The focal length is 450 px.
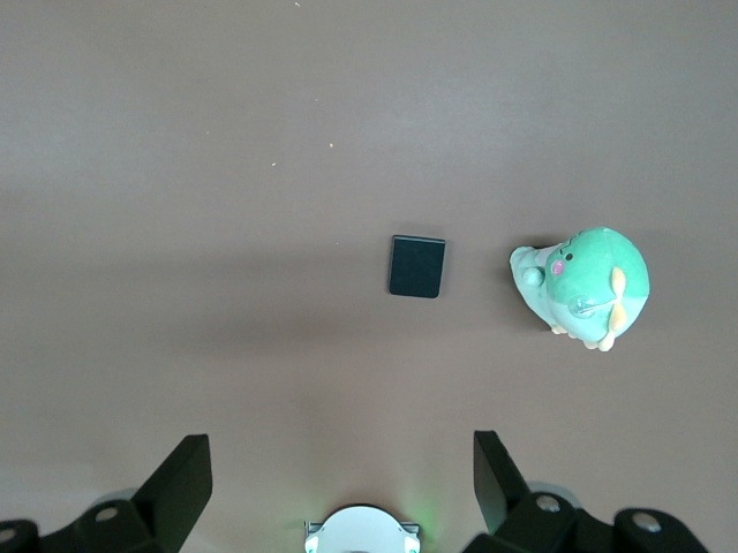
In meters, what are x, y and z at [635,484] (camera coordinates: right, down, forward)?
(0.417, 0.326, 0.697)

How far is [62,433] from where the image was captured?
2.338 feet

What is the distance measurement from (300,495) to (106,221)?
20.34 inches

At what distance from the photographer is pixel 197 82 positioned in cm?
58.7

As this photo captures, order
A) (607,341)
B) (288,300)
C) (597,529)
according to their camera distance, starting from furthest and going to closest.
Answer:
(288,300) > (607,341) > (597,529)

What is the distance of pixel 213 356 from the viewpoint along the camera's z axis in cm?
67.3

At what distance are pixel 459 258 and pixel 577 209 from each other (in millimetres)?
172

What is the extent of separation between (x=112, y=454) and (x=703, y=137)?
0.988 meters

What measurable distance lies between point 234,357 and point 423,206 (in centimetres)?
35.9

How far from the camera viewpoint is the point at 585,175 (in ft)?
1.955

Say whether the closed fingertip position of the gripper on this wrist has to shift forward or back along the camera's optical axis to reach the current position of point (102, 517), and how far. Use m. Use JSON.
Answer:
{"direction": "back", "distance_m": 0.062}

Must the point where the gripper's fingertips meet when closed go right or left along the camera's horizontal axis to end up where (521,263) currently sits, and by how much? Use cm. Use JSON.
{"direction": "right", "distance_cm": 20.4}

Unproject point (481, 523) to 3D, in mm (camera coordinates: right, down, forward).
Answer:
(179, 401, 723)

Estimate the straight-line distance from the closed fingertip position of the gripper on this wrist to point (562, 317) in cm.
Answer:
39.4

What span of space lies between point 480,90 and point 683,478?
0.668 m

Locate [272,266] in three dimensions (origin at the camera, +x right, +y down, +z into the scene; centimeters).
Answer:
(-14.2, -1.7, 64.0)

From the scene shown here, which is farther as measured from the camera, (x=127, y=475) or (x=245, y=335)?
(x=127, y=475)

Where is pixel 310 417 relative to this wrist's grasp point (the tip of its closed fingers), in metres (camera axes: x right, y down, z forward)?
(-0.083, 0.156, 0.527)

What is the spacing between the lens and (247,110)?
59.3 cm

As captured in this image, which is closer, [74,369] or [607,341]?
[607,341]

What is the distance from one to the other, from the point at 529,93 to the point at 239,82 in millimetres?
381

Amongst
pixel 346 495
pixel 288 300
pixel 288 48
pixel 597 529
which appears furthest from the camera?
pixel 346 495

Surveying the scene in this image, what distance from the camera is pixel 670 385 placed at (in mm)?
658

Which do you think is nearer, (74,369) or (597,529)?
(597,529)

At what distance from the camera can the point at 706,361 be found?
0.648 m

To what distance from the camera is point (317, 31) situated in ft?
1.865

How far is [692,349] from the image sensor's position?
0.644 m
